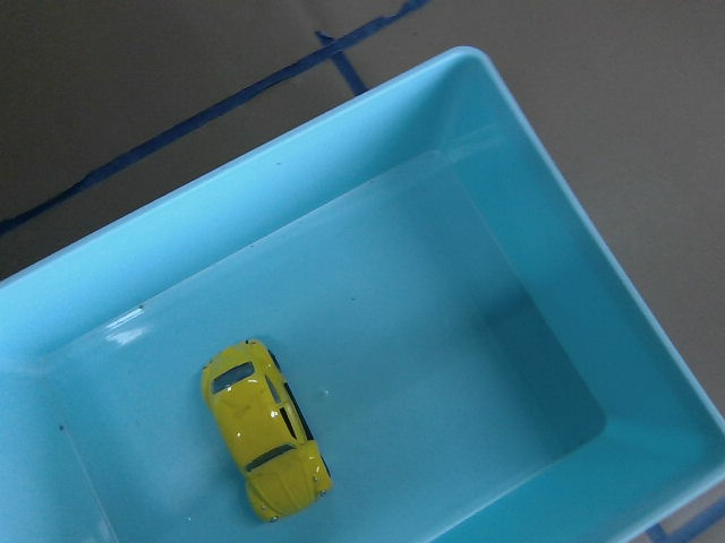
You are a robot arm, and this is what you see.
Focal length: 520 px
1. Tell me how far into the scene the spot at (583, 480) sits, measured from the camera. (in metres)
Approximately 0.305 m.
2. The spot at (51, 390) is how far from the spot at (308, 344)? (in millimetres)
They're about 173 mm apart.
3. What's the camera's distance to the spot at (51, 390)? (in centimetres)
Roughly 34.8 cm from the viewpoint.
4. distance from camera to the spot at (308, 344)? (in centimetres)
Depth: 35.6 cm.
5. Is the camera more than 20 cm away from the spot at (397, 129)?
yes
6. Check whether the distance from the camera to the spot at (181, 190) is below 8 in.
no
